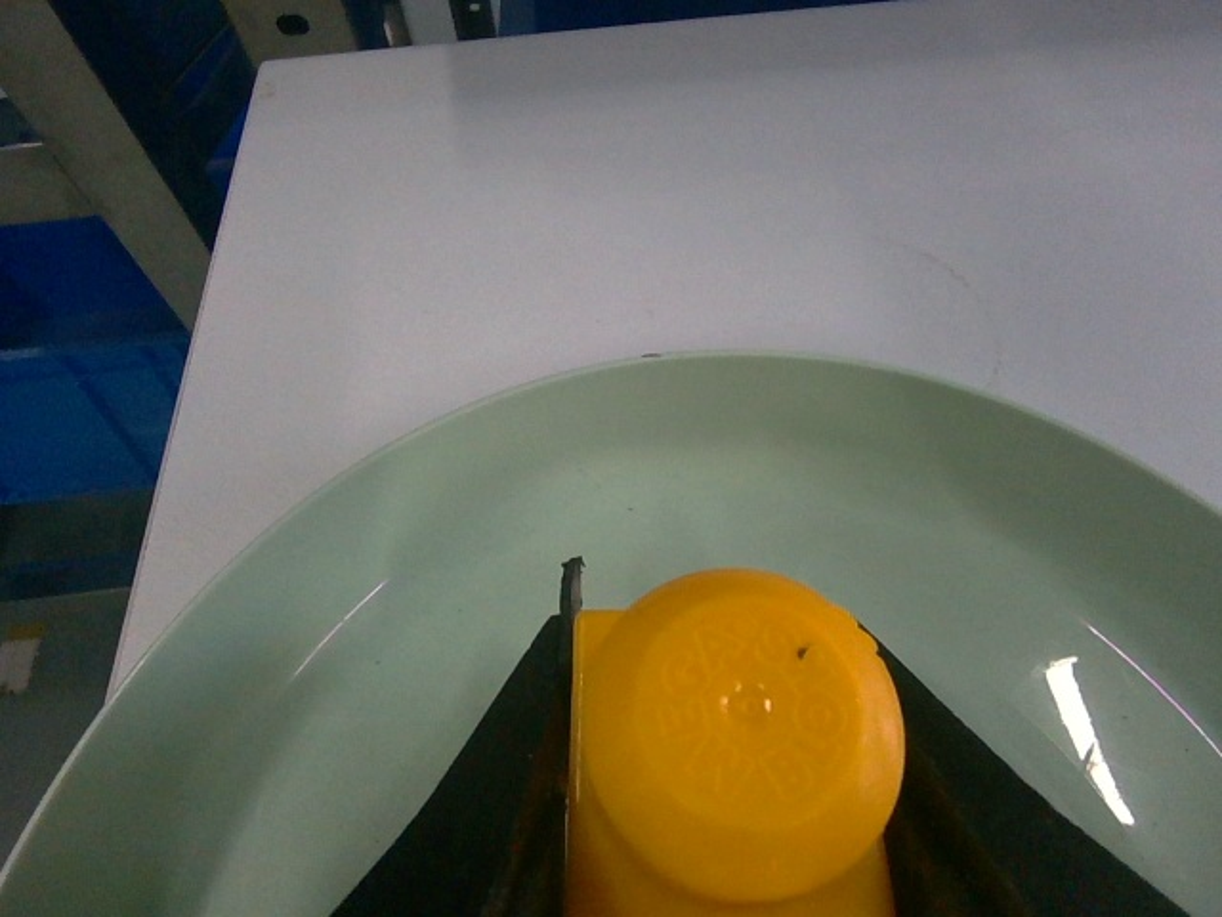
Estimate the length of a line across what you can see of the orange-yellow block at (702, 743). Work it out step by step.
Actual size: about 3.0 cm
Opposite edges: (571, 743), (904, 743)
Size in the image = 904 - 571 = 333 px
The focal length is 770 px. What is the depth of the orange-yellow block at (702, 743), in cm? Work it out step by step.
Distance = focal length * actual size / size in the image = 770 * 3.0 / 333 = 6.9 cm
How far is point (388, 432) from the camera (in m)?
0.15
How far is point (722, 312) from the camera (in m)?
0.17
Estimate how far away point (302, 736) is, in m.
0.12
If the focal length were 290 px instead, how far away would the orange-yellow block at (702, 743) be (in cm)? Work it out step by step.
Distance = focal length * actual size / size in the image = 290 * 3.0 / 333 = 2.6 cm
